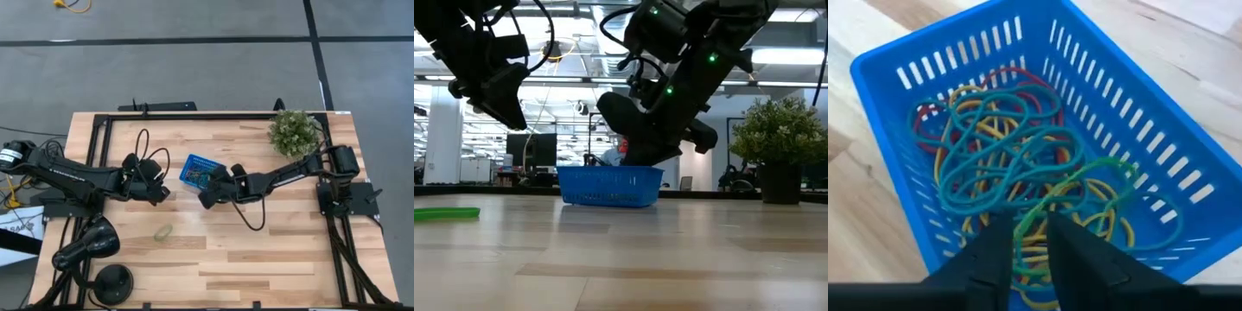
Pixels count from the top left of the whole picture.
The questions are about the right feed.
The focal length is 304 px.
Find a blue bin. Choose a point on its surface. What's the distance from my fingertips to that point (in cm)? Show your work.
Where the fingertips would meet: at (1031, 221), depth ~ 10.9 cm
Blue bin: at (893, 67), depth ~ 15.5 cm
Ahead = object depth - fingertip depth = 15.5 - 10.9 = 4.6 cm
Right of the fingertips ~ -6.6 cm
Down from the fingertips ~ -7.1 cm
Straight-line distance = sqrt(ahead**2 + right**2 + down**2) = sqrt(4.6**2 + (-6.6)**2 + (-7.1)**2) = 10.7 cm
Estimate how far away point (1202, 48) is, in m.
0.207
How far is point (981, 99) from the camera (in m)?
0.181
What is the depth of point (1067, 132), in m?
0.169
